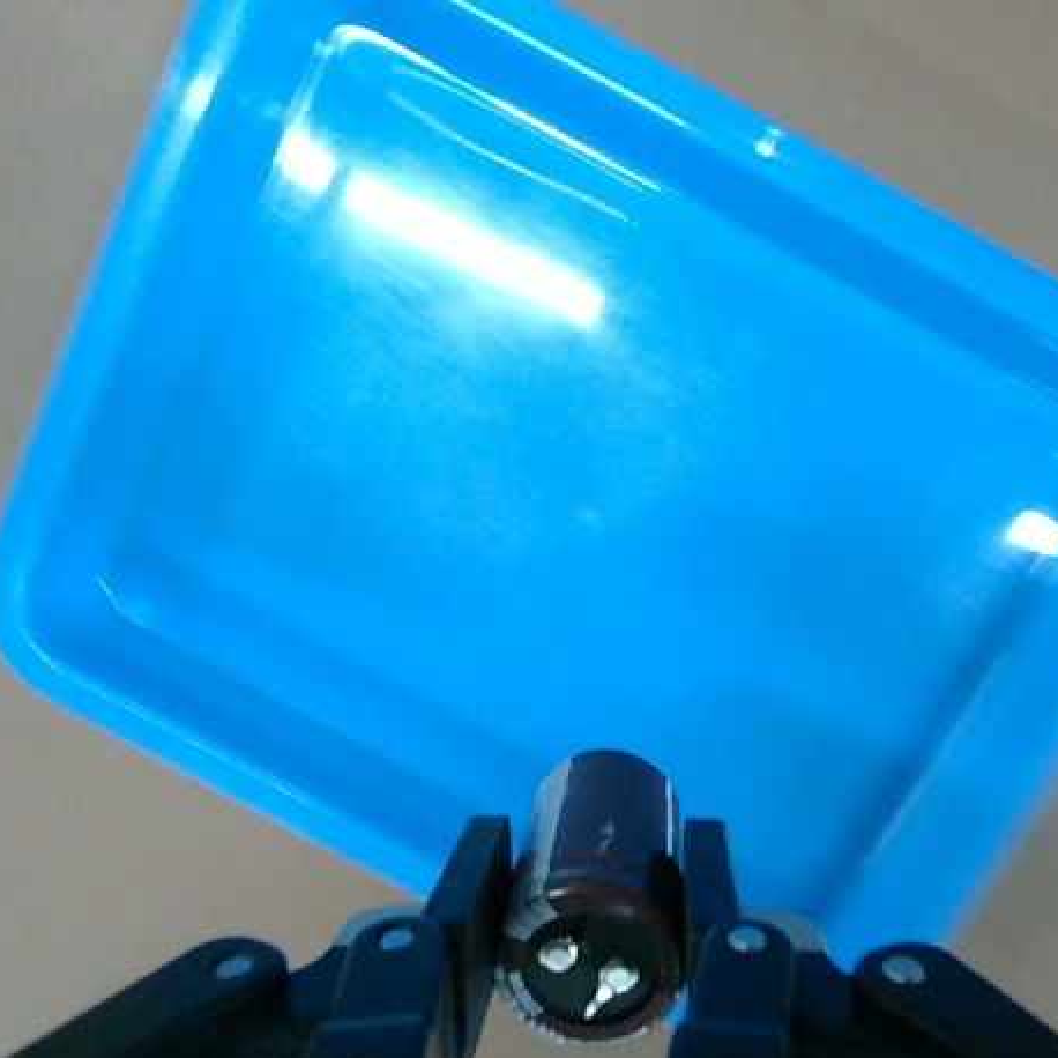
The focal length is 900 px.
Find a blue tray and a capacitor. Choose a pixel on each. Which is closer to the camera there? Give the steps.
Blue tray: at (516, 414), depth ~ 29.6 cm
Capacitor: at (592, 925), depth ~ 13.4 cm
Comparison: 13.4 < 29.6
Answer: capacitor
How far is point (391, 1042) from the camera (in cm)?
8.9
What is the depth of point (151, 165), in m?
0.26
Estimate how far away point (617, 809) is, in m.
0.15
